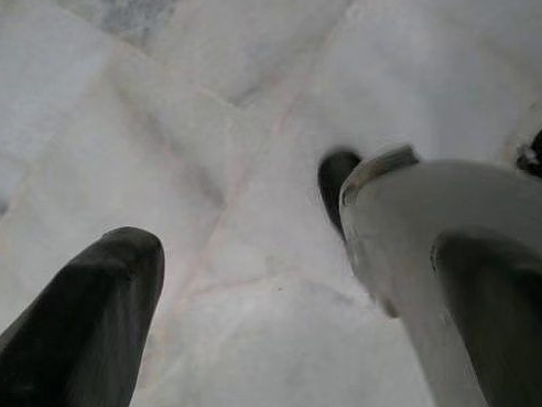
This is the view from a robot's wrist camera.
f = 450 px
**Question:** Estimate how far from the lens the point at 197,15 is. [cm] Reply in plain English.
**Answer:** That's 60.8 centimeters.

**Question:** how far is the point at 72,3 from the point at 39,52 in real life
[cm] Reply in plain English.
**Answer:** The distance is about 8.2 centimeters.

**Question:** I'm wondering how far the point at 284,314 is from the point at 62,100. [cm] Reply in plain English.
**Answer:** My estimate is 44.1 centimeters.

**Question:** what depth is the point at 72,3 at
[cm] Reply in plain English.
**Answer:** Somewhere near 62.1 centimeters.

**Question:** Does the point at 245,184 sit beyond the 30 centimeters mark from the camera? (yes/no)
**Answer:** yes

